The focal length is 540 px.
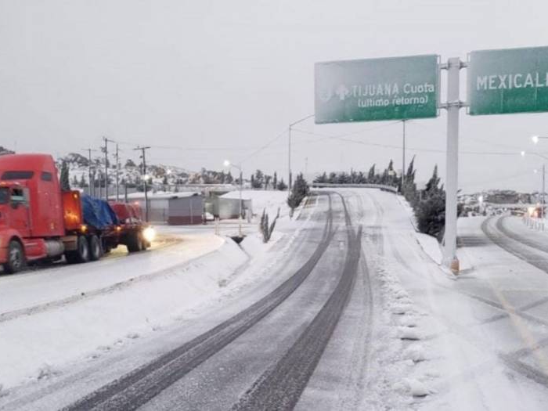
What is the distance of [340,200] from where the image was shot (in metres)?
62.6

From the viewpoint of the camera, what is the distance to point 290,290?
14.6 meters

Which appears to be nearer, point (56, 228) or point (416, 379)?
point (416, 379)

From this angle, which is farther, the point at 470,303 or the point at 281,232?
the point at 281,232

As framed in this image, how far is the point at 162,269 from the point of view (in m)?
16.1

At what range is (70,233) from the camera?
20689 millimetres

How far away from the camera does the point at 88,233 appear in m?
21.7

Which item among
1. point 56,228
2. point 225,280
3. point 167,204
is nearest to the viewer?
point 225,280

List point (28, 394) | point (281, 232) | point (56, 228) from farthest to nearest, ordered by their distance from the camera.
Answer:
point (281, 232)
point (56, 228)
point (28, 394)

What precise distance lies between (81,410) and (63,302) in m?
5.80

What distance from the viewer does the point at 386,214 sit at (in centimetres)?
4763

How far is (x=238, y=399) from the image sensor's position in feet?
19.1

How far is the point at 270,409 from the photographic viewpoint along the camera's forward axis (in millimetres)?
5539

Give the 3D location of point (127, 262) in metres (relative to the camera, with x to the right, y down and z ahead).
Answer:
(-5.32, 2.07, 19.42)

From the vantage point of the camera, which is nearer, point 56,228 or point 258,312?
point 258,312

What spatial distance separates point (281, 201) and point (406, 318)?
209 feet

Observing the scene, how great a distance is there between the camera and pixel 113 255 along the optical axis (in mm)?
24837

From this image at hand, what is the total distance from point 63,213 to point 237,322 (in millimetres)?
12635

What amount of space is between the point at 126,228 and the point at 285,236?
1027 centimetres

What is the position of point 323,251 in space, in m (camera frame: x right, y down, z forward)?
(2.38, 2.22, 25.84)

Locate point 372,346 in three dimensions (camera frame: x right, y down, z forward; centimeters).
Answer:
(150, 215, 824)

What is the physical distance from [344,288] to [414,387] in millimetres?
8978

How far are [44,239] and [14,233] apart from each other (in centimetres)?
218
